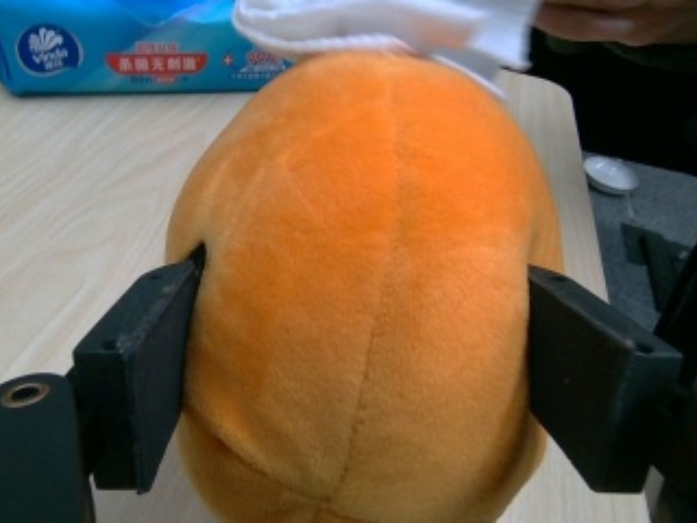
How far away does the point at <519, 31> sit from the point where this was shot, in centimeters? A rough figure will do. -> Roughly 15 cm from the viewpoint.
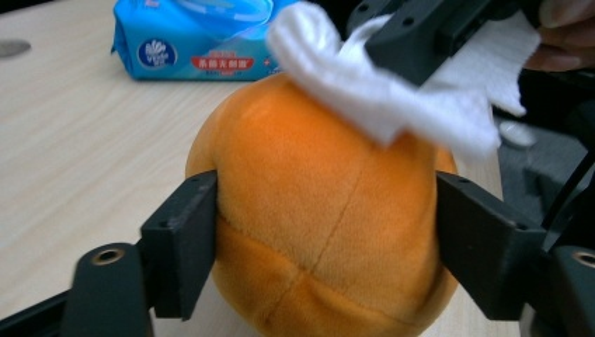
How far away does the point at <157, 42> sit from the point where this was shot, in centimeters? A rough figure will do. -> Roughly 28 cm from the viewpoint.
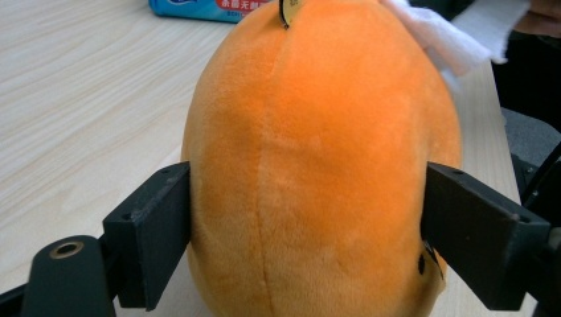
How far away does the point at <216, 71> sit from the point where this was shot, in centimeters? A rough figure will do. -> Roughly 8 cm from the viewpoint.
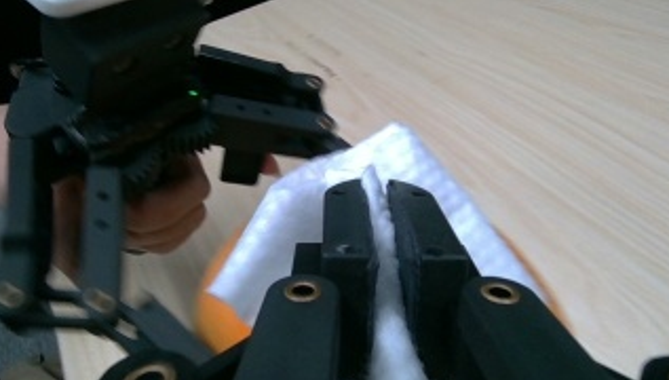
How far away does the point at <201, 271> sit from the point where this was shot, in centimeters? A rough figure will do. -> Roughly 27 cm from the viewpoint.
